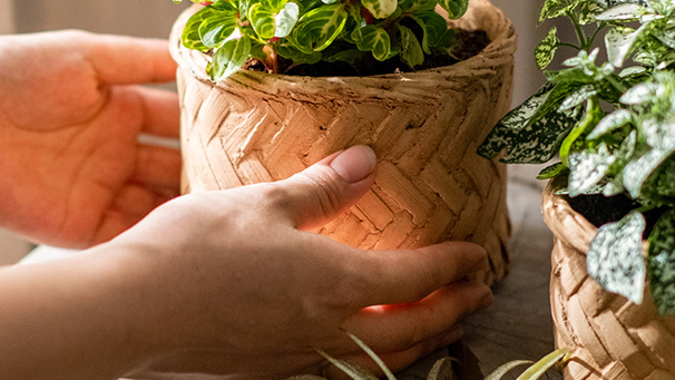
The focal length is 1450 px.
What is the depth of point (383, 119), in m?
0.61
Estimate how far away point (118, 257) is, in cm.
54.6
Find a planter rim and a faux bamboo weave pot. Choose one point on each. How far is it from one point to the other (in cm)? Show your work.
Planter rim: pixel (377, 83), depth ≈ 60.3 cm
Faux bamboo weave pot: pixel (374, 118), depth ≈ 60.8 cm
Gap across the image ≈ 1.5 cm
Depth gap = 60.8 - 60.3 = 0.5 cm
Total distance = √(gap across the image² + depth gap²) = √(1.5² + 0.5²) = 1.6 cm
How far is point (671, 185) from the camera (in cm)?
53.5
